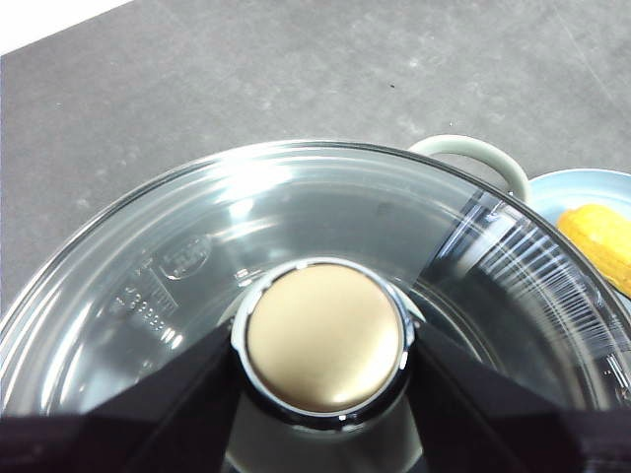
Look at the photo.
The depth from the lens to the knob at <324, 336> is 99 mm.
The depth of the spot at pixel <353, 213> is 213 mm.
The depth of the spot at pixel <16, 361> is 167 mm.
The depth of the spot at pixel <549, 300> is 185 mm.
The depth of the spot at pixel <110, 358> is 187 mm.
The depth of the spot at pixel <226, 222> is 208 mm.
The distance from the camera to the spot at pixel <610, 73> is 433 mm.
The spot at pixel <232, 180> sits 205 mm from the camera.
